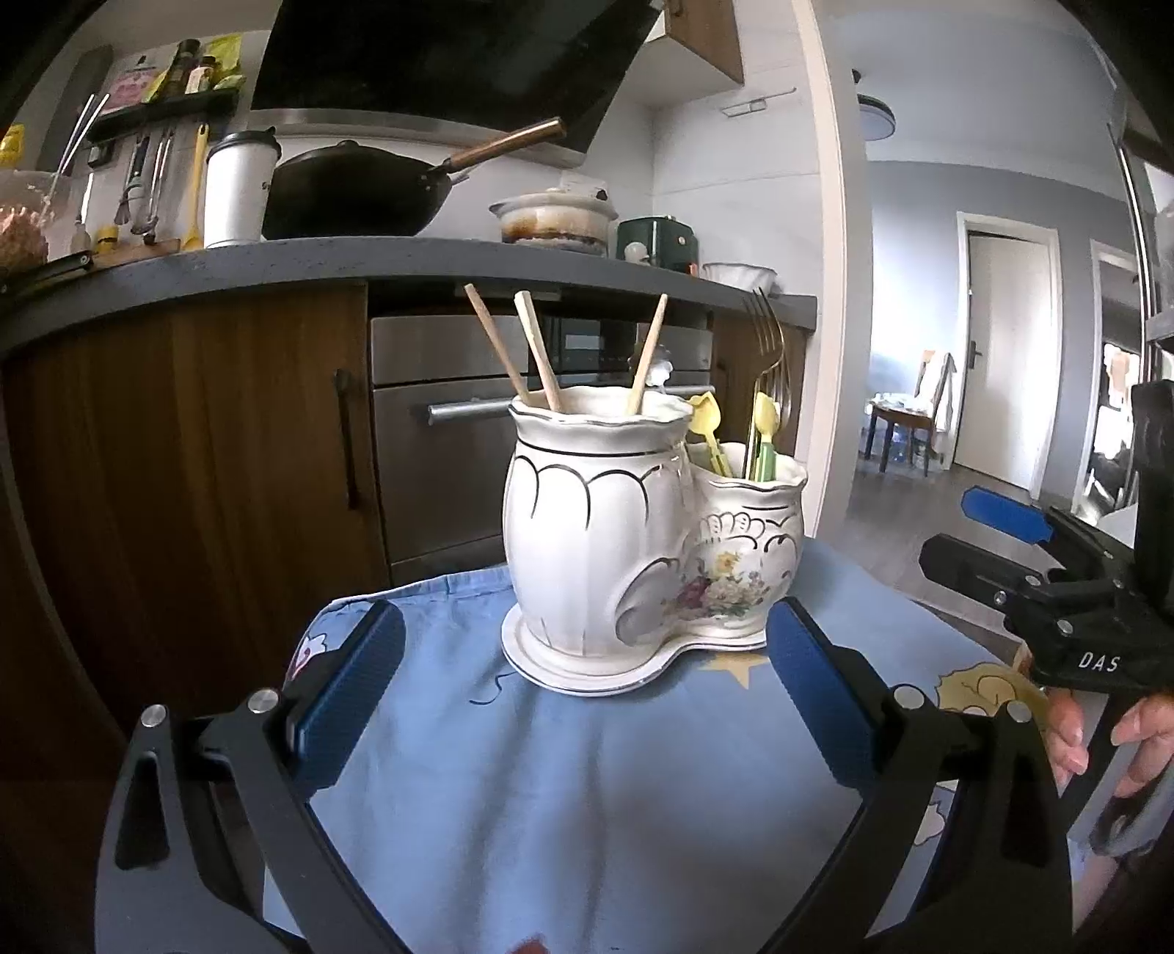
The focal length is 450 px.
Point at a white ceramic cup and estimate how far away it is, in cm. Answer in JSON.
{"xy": [596, 514], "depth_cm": 18.0}
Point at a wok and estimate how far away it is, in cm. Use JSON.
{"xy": [348, 187], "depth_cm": 46.7}
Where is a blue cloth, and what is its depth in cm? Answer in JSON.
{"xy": [495, 809], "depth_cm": 14.9}
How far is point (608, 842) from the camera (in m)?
0.139
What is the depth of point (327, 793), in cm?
13.8
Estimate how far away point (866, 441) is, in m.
2.762
